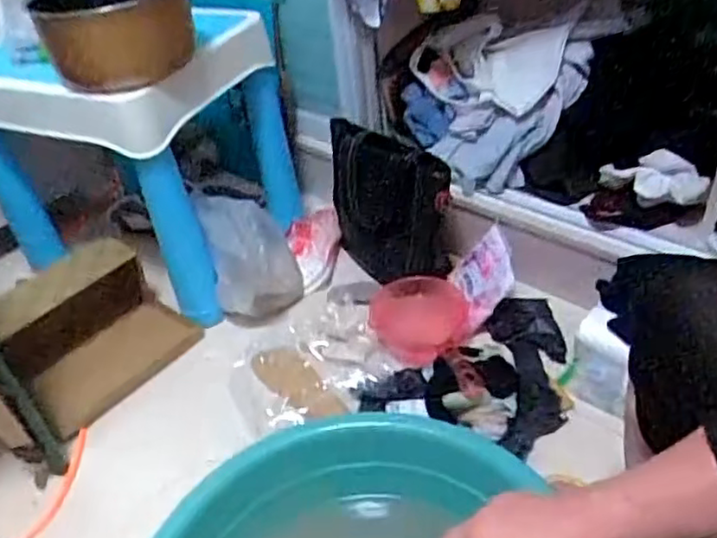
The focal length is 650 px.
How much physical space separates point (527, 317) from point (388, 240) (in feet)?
1.078

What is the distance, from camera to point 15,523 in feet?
3.394

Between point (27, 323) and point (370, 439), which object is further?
point (27, 323)

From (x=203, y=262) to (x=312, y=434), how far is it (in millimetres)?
490

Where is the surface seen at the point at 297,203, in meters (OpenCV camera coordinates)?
(-0.152, -0.161, 1.615)

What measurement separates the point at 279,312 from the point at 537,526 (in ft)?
2.486

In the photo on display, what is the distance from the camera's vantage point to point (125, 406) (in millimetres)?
1005

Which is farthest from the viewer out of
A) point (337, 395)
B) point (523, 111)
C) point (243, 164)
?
point (243, 164)

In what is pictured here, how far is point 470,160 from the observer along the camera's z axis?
113.9 cm

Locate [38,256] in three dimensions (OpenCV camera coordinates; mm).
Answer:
(-666, -26, 1360)

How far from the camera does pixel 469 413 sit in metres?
0.907

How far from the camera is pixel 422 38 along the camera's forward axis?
3.956 feet

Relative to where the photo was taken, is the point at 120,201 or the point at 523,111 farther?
the point at 120,201

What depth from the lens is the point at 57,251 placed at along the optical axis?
1386 mm

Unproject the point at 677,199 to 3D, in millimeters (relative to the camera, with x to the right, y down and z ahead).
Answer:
(481, -105, 986)

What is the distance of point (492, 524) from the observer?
0.467 meters

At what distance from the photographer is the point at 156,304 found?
1142 millimetres

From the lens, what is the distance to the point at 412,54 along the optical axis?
1219mm

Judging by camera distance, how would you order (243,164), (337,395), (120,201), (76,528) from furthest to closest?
1. (243,164)
2. (120,201)
3. (337,395)
4. (76,528)

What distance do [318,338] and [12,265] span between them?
71.8cm

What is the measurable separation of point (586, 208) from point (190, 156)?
2.769 ft

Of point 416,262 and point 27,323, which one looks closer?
point 27,323

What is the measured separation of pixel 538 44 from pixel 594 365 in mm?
565
